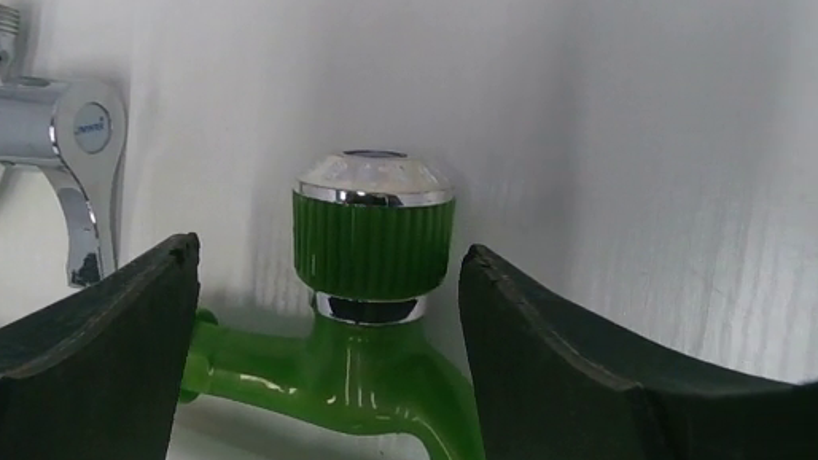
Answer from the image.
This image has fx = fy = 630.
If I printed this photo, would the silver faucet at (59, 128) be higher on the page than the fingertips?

Yes.

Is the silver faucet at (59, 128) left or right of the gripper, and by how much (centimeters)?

Roughly 7.6 centimeters to the left.

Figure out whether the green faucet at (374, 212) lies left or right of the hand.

Right, judging by the image.

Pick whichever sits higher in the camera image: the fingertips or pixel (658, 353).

The fingertips are higher in the camera image.

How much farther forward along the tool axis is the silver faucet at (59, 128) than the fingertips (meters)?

Estimated 0.042 meters.

